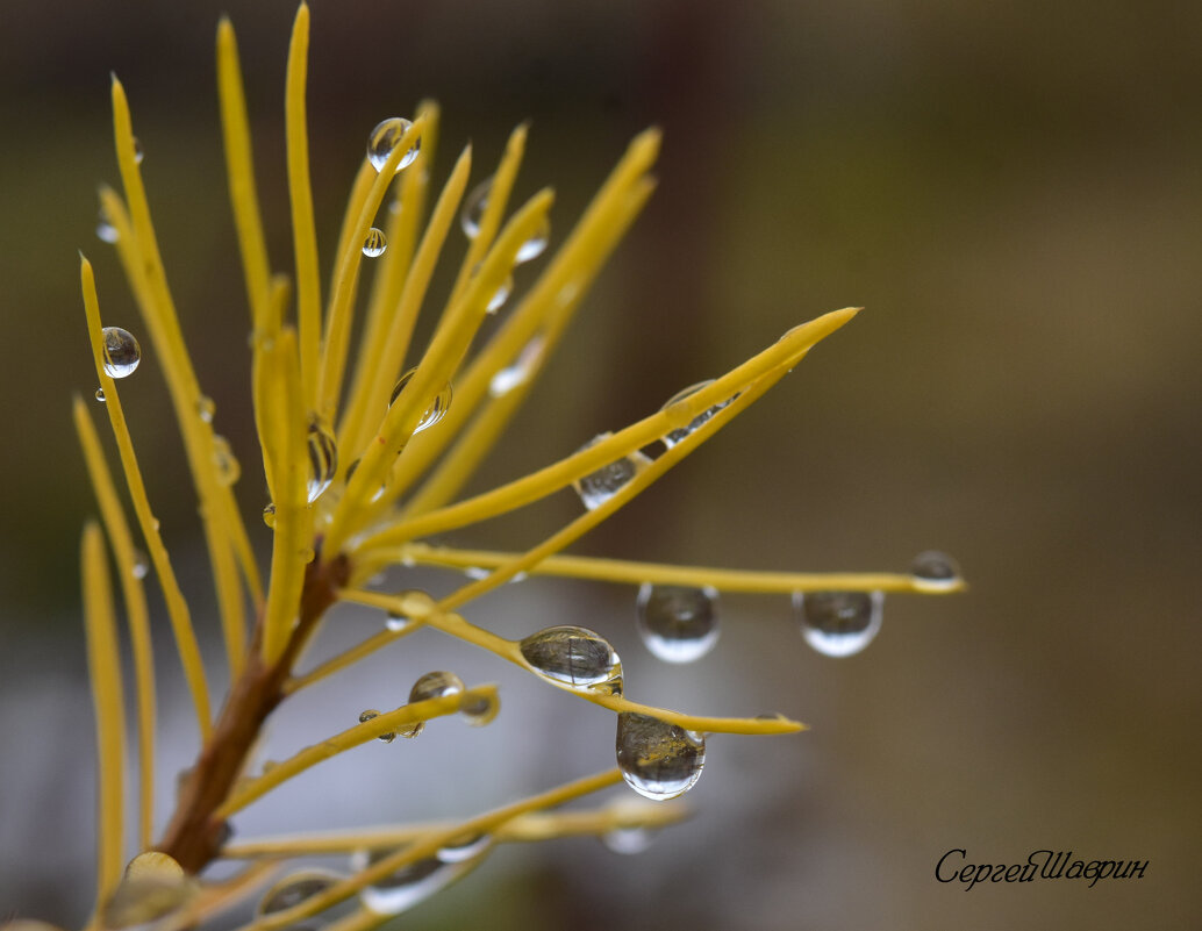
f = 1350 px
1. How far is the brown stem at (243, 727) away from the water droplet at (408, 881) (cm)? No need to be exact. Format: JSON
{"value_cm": 1}
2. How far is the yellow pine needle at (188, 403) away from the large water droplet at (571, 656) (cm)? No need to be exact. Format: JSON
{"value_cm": 2}
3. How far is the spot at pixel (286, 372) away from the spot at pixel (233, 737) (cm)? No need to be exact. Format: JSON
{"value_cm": 2}
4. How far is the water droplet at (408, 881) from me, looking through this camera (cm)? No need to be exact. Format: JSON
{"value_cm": 6}
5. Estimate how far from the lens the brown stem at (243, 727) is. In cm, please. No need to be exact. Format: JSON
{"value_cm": 6}
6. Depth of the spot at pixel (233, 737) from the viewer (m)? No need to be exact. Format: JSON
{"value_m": 0.05}
